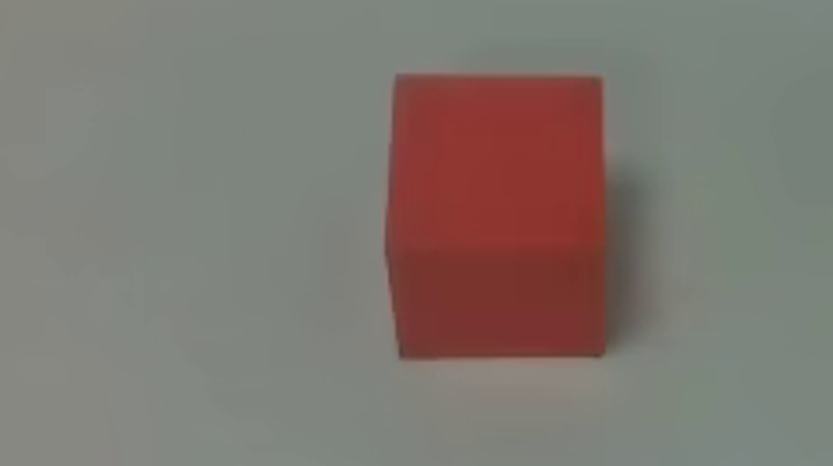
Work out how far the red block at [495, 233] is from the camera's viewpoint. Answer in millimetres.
388 mm
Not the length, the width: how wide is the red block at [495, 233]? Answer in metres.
0.039 m
